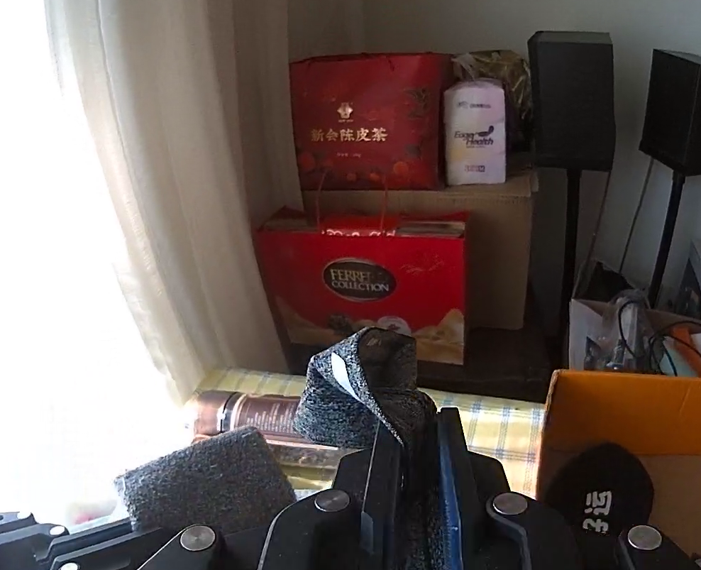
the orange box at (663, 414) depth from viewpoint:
11in
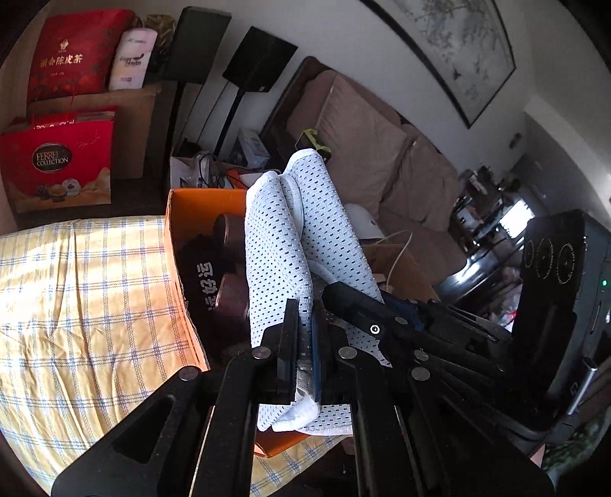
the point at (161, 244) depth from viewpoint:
12in
